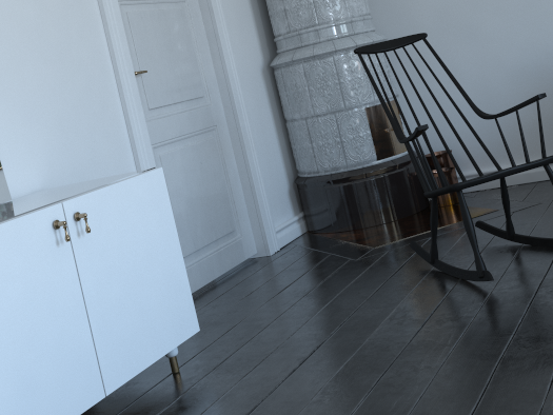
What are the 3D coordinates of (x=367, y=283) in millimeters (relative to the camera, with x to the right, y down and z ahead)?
(387, 319, 4126)

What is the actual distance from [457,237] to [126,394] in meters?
1.95

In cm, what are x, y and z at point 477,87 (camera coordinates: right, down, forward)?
(122, -72, 564)

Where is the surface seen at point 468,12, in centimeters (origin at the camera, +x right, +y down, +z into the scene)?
(116, -117, 555)

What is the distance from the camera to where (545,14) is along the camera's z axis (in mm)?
5377

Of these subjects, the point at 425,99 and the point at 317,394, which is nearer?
the point at 317,394

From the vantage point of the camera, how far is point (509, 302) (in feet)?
11.1

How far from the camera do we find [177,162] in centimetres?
466

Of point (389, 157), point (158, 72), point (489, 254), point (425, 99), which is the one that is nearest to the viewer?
point (489, 254)

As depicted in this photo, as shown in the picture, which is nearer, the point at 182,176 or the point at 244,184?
the point at 182,176

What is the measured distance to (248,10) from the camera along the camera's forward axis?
550 cm

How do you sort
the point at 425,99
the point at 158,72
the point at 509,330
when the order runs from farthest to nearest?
the point at 425,99 → the point at 158,72 → the point at 509,330

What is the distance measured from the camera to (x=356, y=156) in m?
5.36

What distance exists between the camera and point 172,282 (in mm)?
3367

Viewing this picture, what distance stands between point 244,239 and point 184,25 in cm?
121

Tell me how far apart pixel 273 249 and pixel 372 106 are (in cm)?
99

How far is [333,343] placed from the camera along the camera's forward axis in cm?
339

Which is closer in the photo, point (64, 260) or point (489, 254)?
point (64, 260)

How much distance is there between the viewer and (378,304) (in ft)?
12.3

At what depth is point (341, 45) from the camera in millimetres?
5266

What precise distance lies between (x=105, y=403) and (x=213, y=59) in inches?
93.1

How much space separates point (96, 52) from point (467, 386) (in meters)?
2.23

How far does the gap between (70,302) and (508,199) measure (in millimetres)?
2098
